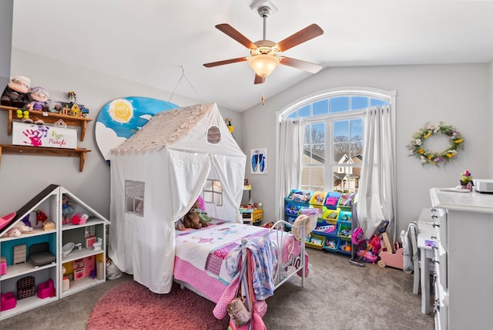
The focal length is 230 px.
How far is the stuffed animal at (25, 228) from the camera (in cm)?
247.7
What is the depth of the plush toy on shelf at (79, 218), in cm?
285.2
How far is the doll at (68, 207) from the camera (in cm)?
288.3
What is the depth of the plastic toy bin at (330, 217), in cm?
410.9
